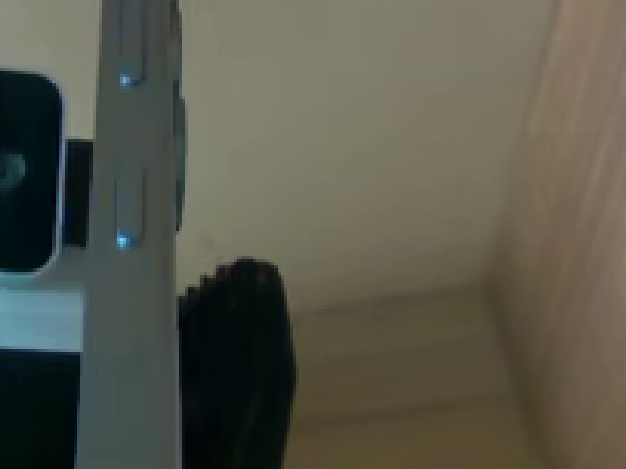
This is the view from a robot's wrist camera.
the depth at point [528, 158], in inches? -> Point [528, 158] sits about 31.8 inches away.
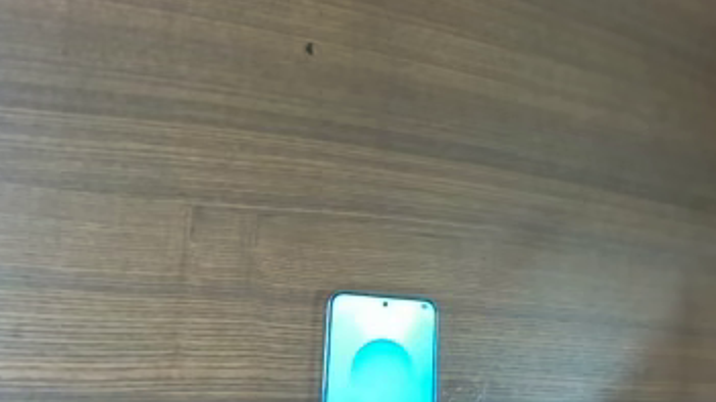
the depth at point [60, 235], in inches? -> Point [60, 235] sits about 13.4 inches away.
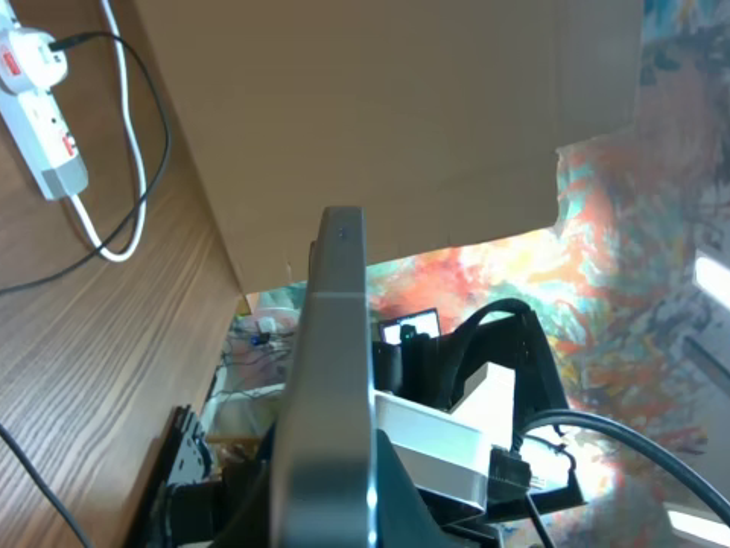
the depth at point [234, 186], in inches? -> Point [234, 186] sits about 35.6 inches away.
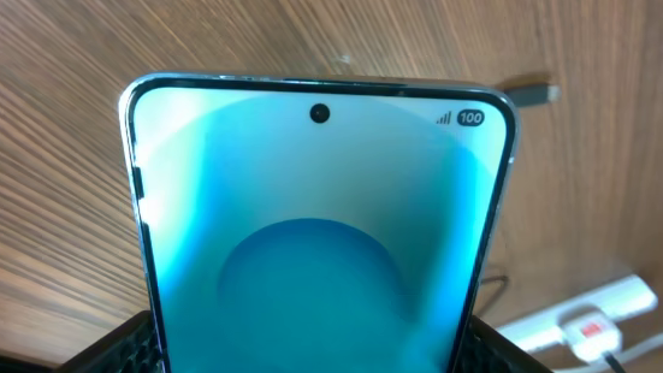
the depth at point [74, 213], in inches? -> Point [74, 213] sits about 8.6 inches away.
